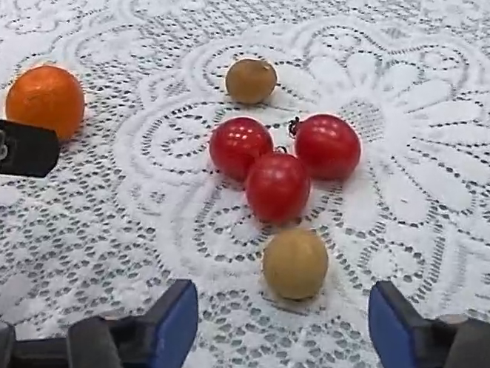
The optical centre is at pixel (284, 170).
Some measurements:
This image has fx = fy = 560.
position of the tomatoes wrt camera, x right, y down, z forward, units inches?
(0.0, -0.1, 9.6)
